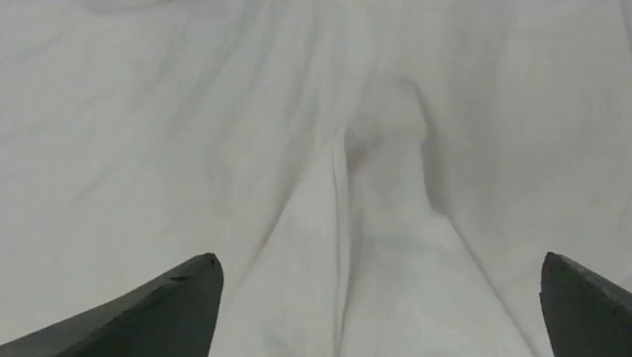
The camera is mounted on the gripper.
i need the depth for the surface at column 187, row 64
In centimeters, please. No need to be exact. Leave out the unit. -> 26
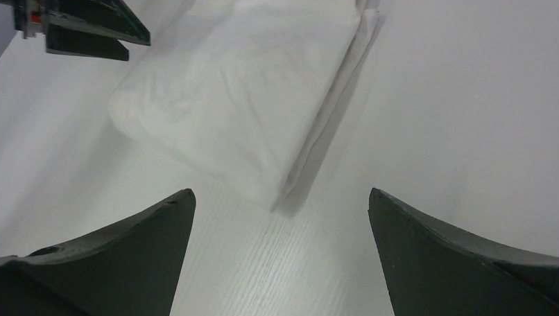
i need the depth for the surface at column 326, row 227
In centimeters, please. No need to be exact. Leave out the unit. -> 25
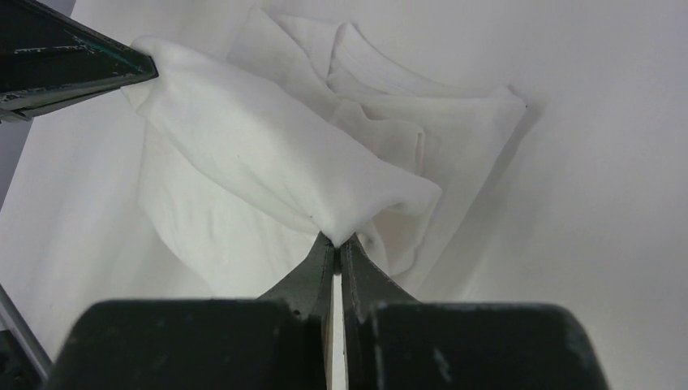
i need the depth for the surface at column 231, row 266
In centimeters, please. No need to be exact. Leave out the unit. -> 27
